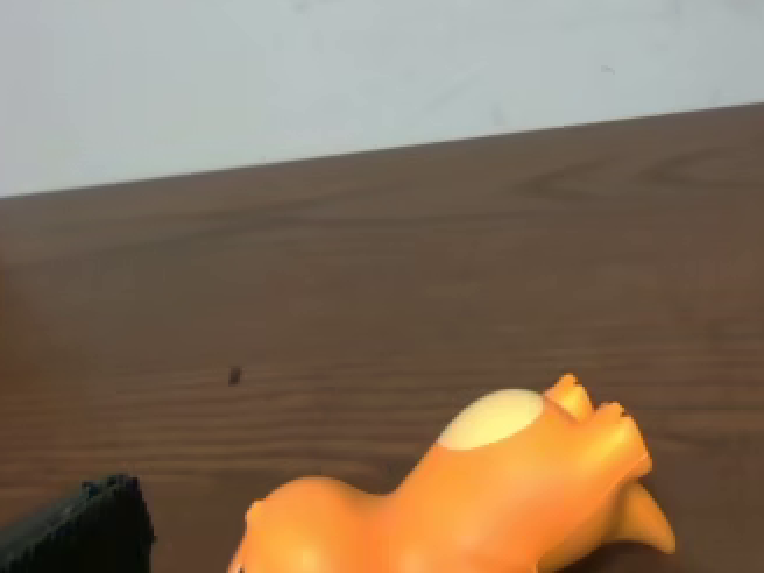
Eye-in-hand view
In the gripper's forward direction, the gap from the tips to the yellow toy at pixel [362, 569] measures 8.3 cm.
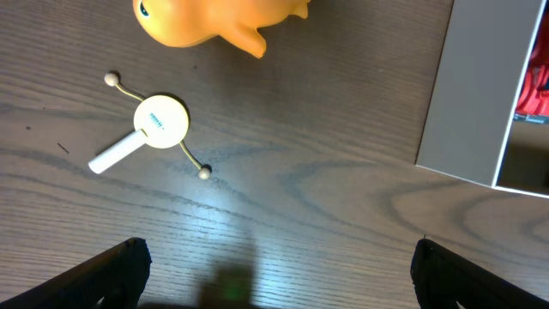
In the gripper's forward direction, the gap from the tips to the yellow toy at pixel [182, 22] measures 16.2 cm.
